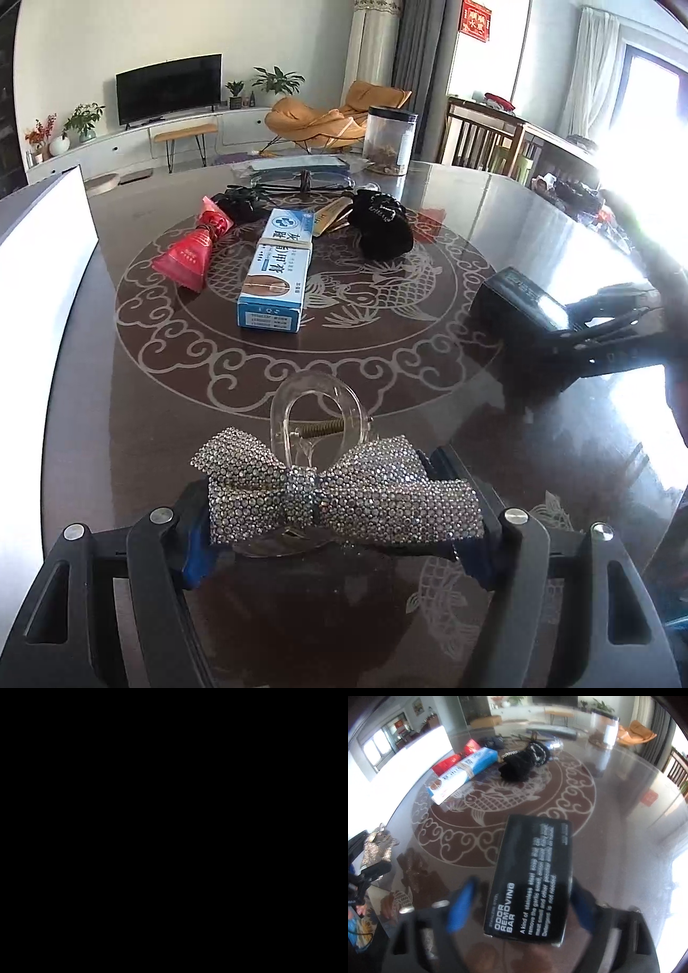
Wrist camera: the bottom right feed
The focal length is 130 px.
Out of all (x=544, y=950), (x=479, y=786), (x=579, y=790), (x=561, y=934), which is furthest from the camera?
(x=479, y=786)

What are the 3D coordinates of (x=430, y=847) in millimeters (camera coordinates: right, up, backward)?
(-125, -7, -151)

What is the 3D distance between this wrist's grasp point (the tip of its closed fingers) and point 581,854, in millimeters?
69

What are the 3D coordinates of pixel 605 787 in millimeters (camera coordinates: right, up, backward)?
(142, 91, -170)

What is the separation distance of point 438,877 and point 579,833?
6.84 inches

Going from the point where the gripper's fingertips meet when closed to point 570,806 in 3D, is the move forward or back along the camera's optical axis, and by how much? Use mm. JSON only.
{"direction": "forward", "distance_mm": 28}

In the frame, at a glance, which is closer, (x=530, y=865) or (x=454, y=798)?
(x=530, y=865)

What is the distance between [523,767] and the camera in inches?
6.30

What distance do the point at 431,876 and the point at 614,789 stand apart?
0.306 metres

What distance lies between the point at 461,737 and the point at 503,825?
1.702 ft

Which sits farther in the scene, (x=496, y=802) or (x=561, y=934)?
(x=496, y=802)

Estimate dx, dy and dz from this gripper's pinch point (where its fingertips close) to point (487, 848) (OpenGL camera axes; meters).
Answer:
(-0.038, 0.030, -0.013)

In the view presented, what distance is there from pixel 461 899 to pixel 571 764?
10.30 inches

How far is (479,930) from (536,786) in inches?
7.67

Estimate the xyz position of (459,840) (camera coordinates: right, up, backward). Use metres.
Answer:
(-0.075, 0.003, -0.151)

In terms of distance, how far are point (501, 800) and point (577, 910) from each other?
154 millimetres

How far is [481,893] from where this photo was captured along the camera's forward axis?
0.399 feet

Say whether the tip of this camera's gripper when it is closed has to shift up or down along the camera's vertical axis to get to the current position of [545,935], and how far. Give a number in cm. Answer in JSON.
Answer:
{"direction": "down", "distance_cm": 2.7}

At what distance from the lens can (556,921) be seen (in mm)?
77

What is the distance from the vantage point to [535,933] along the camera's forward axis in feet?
0.241

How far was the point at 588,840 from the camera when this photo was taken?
13.5 centimetres

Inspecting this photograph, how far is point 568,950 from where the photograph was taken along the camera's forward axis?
0.088 m

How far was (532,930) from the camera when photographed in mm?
74

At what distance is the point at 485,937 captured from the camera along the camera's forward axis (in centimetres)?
10.2

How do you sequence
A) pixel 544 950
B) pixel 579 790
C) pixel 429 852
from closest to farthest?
pixel 544 950, pixel 429 852, pixel 579 790

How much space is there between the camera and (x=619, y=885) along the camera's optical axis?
0.109 m

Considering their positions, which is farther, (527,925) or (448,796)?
(448,796)
